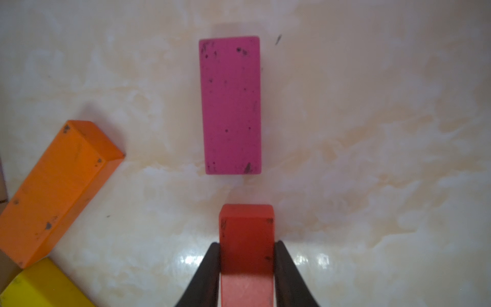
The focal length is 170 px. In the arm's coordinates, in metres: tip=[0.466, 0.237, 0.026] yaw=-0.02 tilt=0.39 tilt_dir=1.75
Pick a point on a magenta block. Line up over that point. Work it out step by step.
Magenta block: at (231, 105)
Spot straight below the gripper: (244, 252)
Offset right in the image ≈ -0.006 m
Offset up in the image ≈ 0.074 m
Image right, in the arm's axes = (cos(yaw), sin(yaw)) = (cos(-0.02), sin(-0.02)) = (1.000, -0.020)
Image up, in the arm's axes = (-sin(yaw), cos(yaw)) = (0.020, 1.000)
Move = offset right × image right + offset up × image up = -0.006 × (1.000, -0.020) + 0.074 × (0.020, 1.000) = (-0.005, 0.074) m
New position = tip + move = (0.466, 0.237) + (-0.005, 0.074) = (0.461, 0.311) m
Distance to move = √((-0.005)² + 0.074²) = 0.074 m
Lined up to begin with (within 0.02 m)? 0.074 ≥ 0.02, so no
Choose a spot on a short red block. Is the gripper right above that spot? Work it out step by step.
Short red block: at (247, 231)
Spot straight below the gripper: (244, 252)
Offset right in the image ≈ 0.002 m
Offset up in the image ≈ 0.015 m
Image right, in the arm's axes = (cos(yaw), sin(yaw)) = (cos(-0.02), sin(-0.02)) = (1.000, -0.020)
Image up, in the arm's axes = (-sin(yaw), cos(yaw)) = (0.020, 1.000)
Move = offset right × image right + offset up × image up = 0.002 × (1.000, -0.020) + 0.015 × (0.020, 1.000) = (0.002, 0.015) m
New position = tip + move = (0.466, 0.237) + (0.002, 0.015) = (0.468, 0.252) m
Distance to move = √(0.002² + 0.015²) = 0.015 m
Lined up (within 0.02 m)? 0.015 < 0.02, so yes
